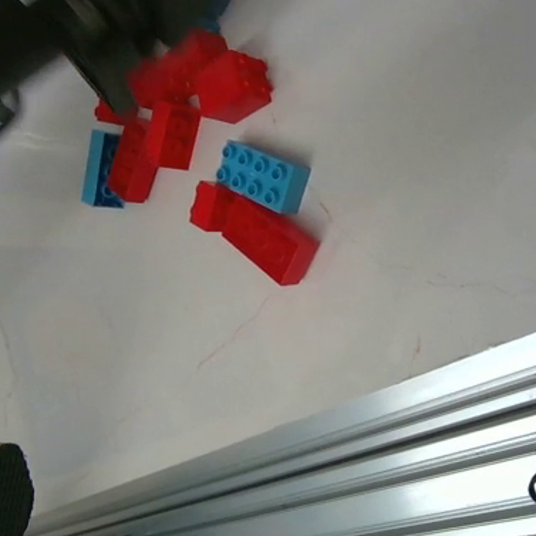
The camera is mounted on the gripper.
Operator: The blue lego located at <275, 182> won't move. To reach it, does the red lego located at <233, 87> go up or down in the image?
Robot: down
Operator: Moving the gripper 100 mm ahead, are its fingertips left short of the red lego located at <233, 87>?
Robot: yes
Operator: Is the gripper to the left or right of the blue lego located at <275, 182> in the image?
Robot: right
